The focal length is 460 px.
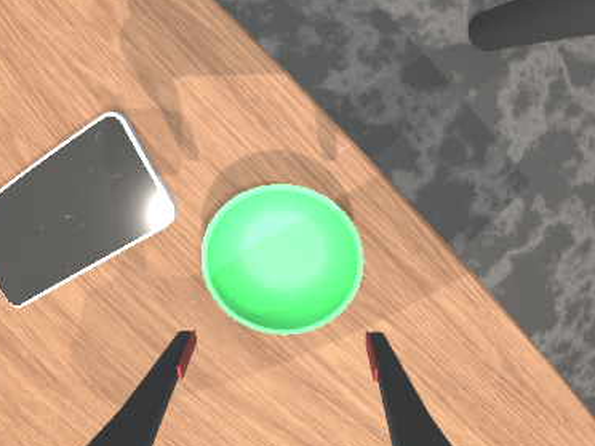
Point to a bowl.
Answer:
(282, 259)

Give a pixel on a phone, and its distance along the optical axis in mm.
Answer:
(71, 211), 251 mm

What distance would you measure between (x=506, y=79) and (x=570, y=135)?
0.737 feet

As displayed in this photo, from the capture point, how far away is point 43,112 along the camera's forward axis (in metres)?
0.243

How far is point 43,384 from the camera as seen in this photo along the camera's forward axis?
30.2 cm

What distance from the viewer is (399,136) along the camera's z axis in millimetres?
984

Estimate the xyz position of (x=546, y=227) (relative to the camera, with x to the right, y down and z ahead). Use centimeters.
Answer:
(62.3, 2.5, 103.8)

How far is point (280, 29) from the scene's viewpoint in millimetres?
922

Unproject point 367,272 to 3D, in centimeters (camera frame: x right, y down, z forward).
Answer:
(4.0, 2.9, 26.5)

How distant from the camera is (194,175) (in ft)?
0.824

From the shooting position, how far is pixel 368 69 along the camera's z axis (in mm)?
943

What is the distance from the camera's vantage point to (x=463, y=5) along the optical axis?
2.926 ft

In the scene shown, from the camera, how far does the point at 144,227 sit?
25.3 cm
